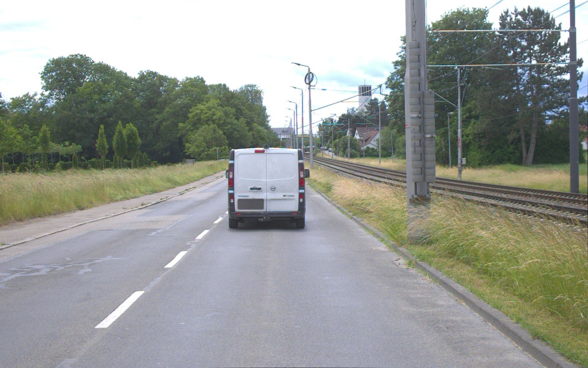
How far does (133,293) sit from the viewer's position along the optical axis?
1311cm

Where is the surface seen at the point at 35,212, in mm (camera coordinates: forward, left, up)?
(31491, 7712, -951)

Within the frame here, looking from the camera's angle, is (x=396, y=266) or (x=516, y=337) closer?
(x=516, y=337)

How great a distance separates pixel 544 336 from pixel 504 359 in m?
0.40

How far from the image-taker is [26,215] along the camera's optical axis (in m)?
30.0

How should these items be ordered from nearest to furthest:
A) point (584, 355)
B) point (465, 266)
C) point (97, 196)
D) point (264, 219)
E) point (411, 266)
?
point (584, 355) < point (465, 266) < point (411, 266) < point (264, 219) < point (97, 196)

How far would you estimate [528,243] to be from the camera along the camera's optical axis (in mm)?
9783

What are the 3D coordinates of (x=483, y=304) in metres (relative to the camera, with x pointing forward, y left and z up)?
(11.18, -2.04, -1.32)

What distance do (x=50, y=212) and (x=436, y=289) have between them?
21837 millimetres

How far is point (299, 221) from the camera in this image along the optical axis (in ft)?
78.7

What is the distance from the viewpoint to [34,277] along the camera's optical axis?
50.9 feet

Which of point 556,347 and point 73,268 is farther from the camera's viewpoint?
point 73,268

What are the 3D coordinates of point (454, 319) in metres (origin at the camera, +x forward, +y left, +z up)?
(10.77, -1.67, -1.42)

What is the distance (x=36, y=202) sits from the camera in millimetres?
32658

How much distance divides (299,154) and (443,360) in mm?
15739

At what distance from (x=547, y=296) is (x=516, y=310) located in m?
0.40

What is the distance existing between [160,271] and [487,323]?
6.81 metres

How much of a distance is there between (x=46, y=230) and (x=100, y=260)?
9037mm

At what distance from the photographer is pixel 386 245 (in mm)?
20715

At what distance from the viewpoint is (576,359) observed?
7660 millimetres

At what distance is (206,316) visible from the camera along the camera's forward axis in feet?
36.5

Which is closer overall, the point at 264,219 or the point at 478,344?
the point at 478,344

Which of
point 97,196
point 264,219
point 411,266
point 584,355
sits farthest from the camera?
point 97,196
